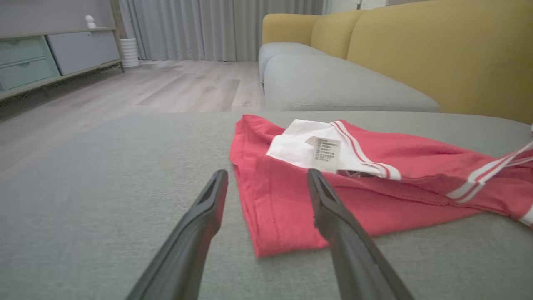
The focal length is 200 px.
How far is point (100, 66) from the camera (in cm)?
205.7
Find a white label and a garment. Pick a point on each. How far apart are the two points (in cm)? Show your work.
White label: pixel (326, 151), depth ≈ 19.8 cm
Garment: pixel (430, 188), depth ≈ 19.2 cm
Difference in the image plane ≈ 10.6 cm
Depth difference = 19.8 - 19.2 = 0.6 cm
Total distance = √(difference in the image plane² + depth difference²) = √(10.6² + 0.6²) = 10.6 cm
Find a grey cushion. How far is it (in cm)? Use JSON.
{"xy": [95, 203], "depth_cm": 20.9}
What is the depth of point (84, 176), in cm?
24.6
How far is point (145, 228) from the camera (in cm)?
18.4
